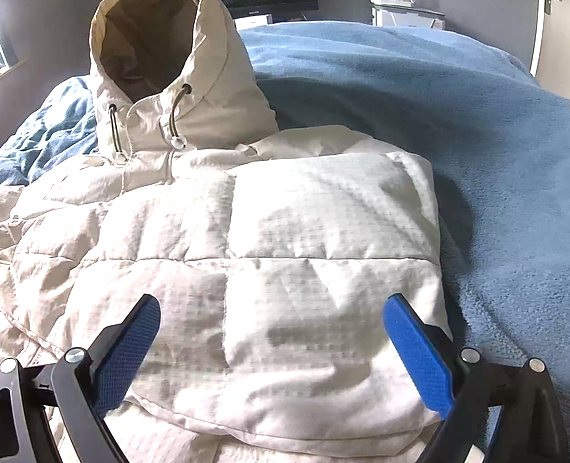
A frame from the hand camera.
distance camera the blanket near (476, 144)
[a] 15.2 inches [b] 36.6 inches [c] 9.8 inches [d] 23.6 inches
c
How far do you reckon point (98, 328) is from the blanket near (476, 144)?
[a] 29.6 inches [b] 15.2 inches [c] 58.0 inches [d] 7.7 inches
b
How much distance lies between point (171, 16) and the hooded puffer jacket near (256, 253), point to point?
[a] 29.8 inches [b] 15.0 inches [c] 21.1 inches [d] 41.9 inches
b
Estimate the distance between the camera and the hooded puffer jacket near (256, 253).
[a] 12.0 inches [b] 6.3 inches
b
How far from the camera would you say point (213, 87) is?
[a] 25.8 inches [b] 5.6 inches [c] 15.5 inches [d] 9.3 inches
d
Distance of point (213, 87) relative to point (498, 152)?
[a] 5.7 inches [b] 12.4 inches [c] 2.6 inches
b
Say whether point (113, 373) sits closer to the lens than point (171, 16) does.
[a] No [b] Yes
b
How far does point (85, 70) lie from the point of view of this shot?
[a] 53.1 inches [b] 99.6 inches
a
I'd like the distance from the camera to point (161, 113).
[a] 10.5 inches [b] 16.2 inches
a
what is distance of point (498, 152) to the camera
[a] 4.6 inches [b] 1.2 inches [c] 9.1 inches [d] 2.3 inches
c
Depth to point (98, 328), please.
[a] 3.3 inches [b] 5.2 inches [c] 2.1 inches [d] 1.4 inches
b
